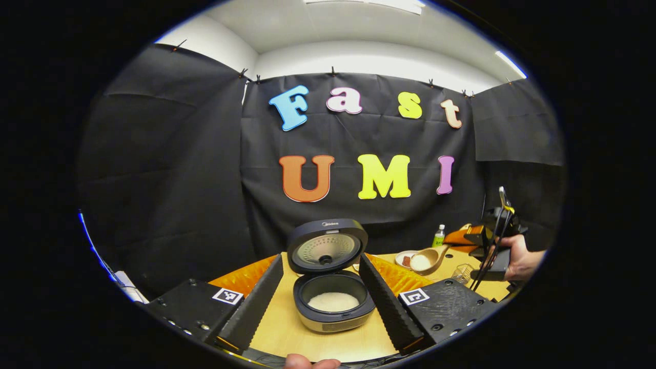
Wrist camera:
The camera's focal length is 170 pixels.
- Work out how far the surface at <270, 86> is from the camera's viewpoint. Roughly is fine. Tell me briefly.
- 85 centimeters from the camera.
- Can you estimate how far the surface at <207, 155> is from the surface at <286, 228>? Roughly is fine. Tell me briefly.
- 63 centimeters
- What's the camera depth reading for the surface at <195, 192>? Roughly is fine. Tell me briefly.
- That's 57 centimeters.
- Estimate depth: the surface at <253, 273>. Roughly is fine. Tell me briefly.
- That's 10 centimeters.
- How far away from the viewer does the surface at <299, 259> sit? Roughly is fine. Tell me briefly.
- The depth is 40 centimeters.
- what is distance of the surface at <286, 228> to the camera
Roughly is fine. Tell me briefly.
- Around 91 centimeters.
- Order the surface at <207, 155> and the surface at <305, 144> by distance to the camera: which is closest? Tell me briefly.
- Closer: the surface at <207, 155>
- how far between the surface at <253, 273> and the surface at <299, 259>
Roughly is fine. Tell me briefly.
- 34 centimeters
